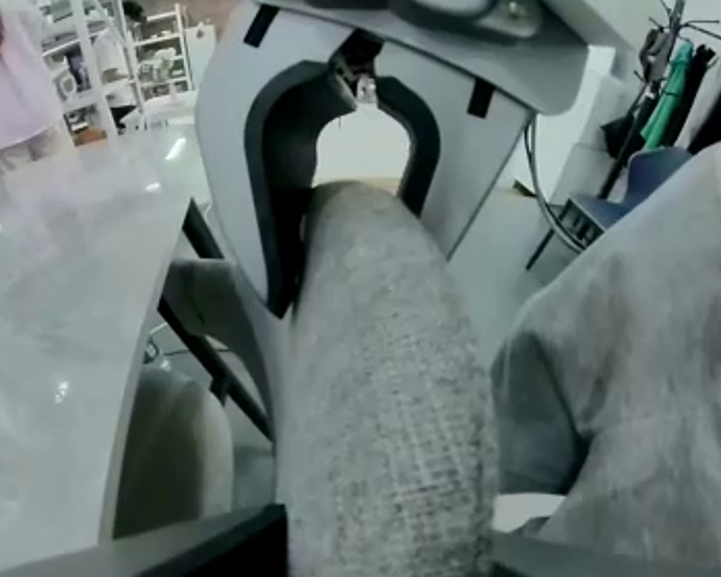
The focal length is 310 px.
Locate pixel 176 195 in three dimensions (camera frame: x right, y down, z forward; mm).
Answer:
(-156, -87, 246)

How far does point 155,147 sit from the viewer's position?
349 mm

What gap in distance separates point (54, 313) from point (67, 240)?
0.305 ft

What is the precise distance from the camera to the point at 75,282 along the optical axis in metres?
0.16

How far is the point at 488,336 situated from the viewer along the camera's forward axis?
1.26m

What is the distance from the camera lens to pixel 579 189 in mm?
2129

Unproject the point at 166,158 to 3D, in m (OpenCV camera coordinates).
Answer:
(-0.216, -0.159, 0.317)

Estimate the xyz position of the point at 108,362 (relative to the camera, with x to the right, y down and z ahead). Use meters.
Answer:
(-0.122, 0.031, 0.120)

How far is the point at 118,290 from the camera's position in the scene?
0.511ft

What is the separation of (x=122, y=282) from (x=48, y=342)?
5.7 cm

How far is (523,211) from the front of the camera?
2166mm

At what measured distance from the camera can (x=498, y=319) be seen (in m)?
1.34

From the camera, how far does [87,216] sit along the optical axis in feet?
0.72

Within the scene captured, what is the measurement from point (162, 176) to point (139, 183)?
23 millimetres

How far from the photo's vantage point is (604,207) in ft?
4.18
